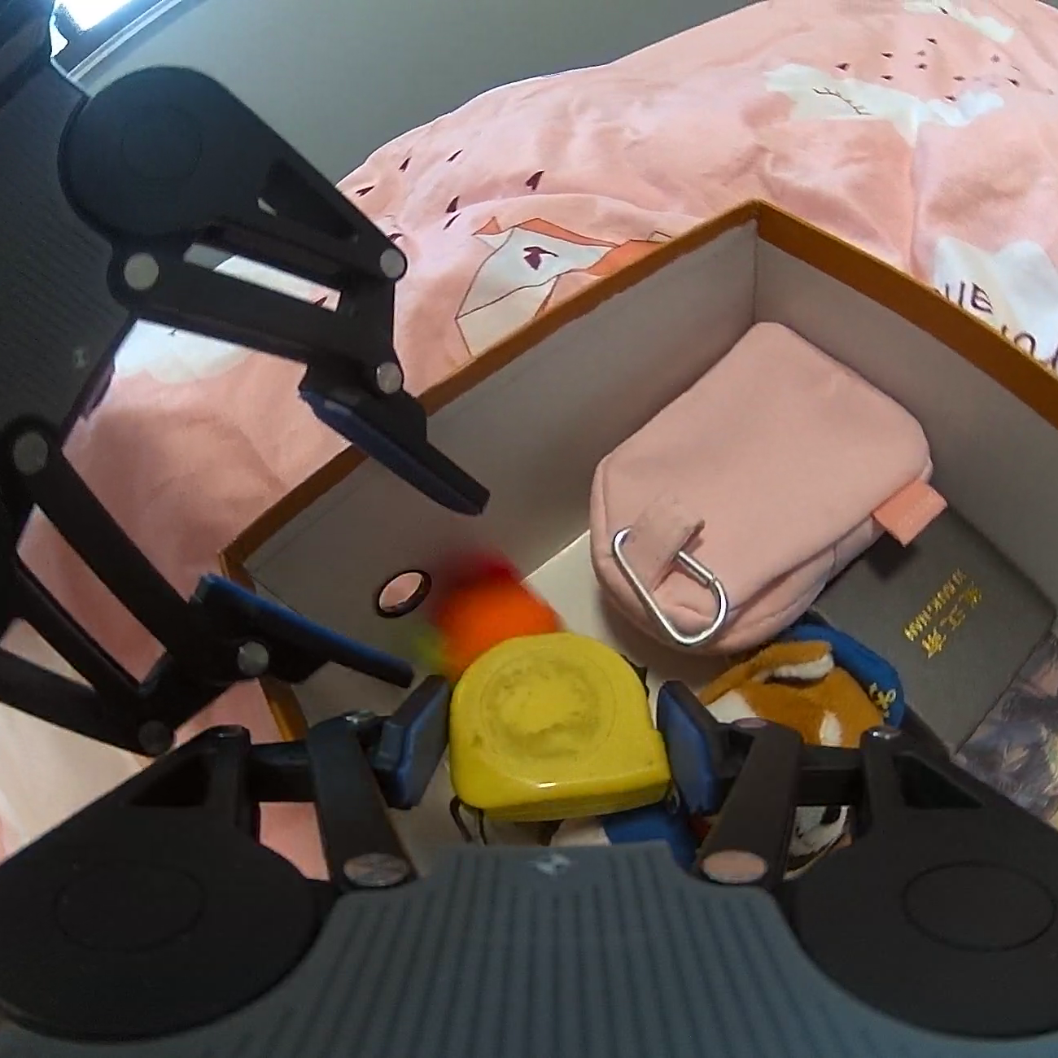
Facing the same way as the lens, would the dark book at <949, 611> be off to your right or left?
Right.
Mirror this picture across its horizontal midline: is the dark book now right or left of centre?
Right.
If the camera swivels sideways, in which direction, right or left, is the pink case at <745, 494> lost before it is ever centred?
Left.
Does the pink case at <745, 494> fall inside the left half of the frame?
No.
